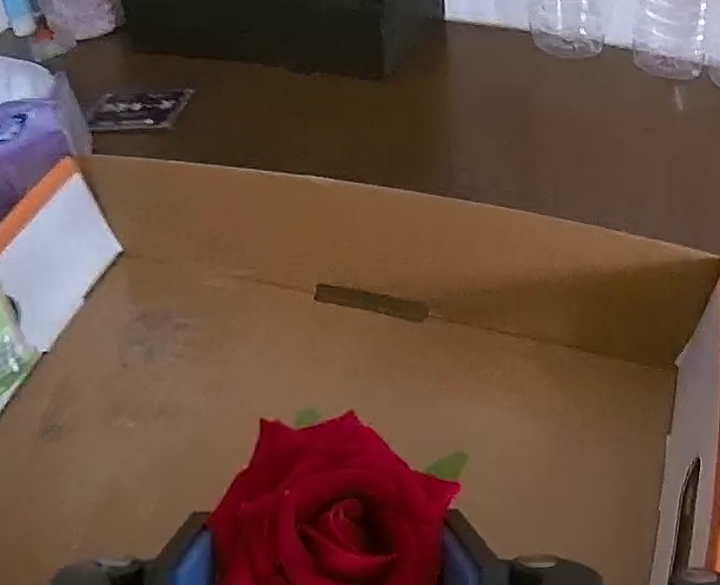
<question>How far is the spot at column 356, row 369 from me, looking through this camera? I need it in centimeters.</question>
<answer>The camera is 34.0 centimeters from the spot at column 356, row 369.</answer>
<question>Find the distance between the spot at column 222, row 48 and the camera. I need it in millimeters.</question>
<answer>Depth: 584 millimeters.</answer>
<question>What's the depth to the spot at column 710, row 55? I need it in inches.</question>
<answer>Roughly 19.8 inches from the viewpoint.</answer>
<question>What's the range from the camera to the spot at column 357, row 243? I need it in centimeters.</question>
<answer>35.2 centimeters, roughly.</answer>
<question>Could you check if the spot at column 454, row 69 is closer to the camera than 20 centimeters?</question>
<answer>No</answer>
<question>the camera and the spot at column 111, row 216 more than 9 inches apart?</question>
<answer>Yes</answer>
